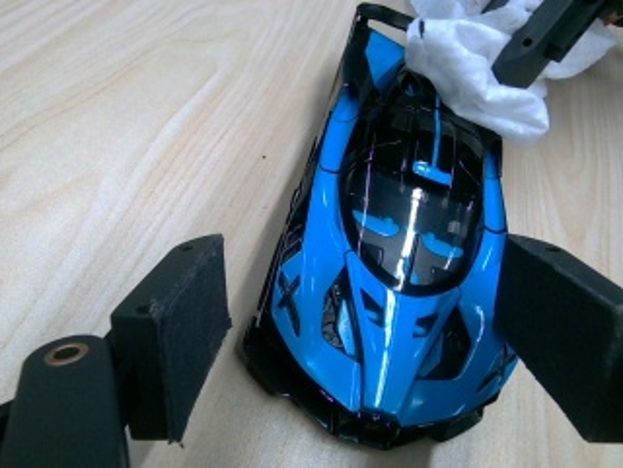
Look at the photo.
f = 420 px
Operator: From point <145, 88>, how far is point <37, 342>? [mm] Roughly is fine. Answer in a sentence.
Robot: Point <37, 342> lies at a distance from point <145, 88> of about 100 mm.
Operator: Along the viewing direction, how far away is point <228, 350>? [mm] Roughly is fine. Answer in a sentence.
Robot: Point <228, 350> is at a depth of 113 mm.
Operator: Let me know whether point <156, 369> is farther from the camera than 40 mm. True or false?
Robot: True.
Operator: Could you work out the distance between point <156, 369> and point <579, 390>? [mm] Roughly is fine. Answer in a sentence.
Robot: Measured point to point, point <156, 369> and point <579, 390> are 65 mm apart.
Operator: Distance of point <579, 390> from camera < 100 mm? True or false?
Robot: True.
